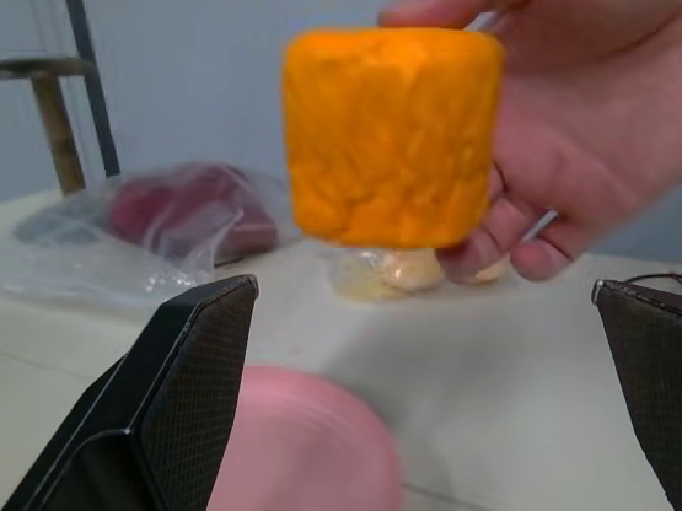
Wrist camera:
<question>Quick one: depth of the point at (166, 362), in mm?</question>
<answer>Approximately 65 millimeters</answer>
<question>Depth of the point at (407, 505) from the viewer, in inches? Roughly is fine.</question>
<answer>Approximately 10 inches</answer>
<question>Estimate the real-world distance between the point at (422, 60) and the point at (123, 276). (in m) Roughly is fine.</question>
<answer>Approximately 0.43 meters</answer>
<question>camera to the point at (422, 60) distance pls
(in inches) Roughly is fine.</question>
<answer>Approximately 4 inches</answer>
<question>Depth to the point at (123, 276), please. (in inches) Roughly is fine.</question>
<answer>Approximately 18 inches</answer>
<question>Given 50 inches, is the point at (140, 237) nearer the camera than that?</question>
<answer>Yes</answer>
